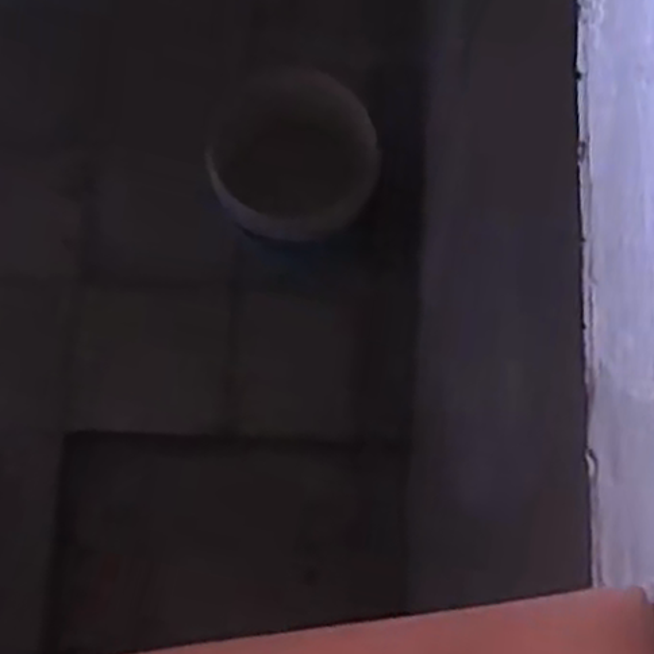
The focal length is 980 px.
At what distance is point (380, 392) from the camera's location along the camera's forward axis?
6.100ft

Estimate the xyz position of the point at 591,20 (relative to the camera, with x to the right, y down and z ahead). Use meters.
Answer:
(0.108, -0.125, 0.394)

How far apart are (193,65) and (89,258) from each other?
46.4 centimetres

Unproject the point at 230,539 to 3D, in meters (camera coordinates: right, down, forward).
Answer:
(-0.154, 0.342, 1.599)

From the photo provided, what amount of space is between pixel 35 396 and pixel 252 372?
42.6cm

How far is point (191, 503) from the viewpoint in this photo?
159.7 centimetres

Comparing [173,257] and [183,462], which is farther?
[173,257]

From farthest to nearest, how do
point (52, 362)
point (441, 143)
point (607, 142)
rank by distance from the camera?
point (52, 362)
point (441, 143)
point (607, 142)

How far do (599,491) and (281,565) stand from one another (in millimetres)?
1321

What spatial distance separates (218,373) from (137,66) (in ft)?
2.118

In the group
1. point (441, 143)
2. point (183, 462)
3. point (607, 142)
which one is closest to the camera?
point (607, 142)

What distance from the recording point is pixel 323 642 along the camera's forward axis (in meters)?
0.255

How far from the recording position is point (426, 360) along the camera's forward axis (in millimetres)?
1847

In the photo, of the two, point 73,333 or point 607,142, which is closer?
point 607,142

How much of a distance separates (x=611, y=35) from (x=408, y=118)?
1575mm

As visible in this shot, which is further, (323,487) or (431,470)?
(431,470)

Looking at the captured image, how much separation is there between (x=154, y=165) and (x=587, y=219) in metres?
1.754

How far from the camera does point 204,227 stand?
2079 mm

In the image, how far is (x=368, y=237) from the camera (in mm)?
1855

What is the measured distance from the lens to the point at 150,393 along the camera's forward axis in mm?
2014

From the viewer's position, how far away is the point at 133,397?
199.4cm

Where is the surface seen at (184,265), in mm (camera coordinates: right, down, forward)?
(-294, -127, 2063)

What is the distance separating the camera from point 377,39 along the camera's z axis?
6.409 ft
